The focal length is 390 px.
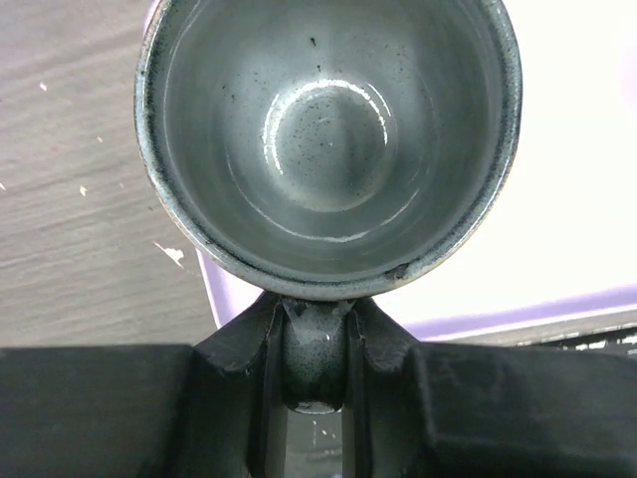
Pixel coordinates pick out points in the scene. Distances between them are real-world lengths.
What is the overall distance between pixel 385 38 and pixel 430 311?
167 millimetres

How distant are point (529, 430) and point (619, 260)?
0.795 ft

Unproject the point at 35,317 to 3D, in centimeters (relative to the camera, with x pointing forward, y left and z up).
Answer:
(25.8, 19.0, -5.1)

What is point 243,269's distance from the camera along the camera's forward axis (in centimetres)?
8.3

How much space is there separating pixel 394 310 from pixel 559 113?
0.141m

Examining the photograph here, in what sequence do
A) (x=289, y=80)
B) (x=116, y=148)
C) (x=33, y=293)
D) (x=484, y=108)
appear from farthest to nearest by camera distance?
(x=33, y=293) → (x=116, y=148) → (x=289, y=80) → (x=484, y=108)

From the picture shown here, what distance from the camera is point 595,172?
21.1 centimetres

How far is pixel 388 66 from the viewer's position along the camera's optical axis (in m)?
0.110

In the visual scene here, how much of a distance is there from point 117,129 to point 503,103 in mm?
221

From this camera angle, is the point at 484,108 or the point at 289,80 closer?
the point at 484,108

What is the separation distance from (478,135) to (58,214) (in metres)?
0.254

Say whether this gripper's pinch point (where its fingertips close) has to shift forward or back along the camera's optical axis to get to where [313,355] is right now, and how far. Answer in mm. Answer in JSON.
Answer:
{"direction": "back", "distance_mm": 56}

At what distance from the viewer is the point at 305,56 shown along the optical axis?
114mm

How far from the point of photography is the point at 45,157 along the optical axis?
0.780 feet

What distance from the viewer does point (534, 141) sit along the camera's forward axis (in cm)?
21.1

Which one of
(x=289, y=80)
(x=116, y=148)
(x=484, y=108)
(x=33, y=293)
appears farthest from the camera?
(x=33, y=293)

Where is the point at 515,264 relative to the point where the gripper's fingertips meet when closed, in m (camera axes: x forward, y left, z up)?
(0.074, -0.115, 0.003)

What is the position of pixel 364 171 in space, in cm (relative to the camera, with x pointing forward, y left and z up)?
(12.1, -1.4, 2.1)

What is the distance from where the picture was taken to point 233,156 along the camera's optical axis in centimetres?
11.1

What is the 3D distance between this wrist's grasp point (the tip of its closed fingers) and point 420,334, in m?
0.114

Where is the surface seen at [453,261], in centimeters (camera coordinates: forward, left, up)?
(22.6, -7.8, -1.2)

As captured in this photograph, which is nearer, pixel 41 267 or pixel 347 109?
pixel 347 109

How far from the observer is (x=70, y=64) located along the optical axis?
226 mm

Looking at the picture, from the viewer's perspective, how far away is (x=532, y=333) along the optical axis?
0.232 m

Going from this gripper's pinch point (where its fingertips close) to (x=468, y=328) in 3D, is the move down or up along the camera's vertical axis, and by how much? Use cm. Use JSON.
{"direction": "down", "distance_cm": 3.5}

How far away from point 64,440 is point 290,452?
0.170 ft

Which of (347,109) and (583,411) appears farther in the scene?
(347,109)
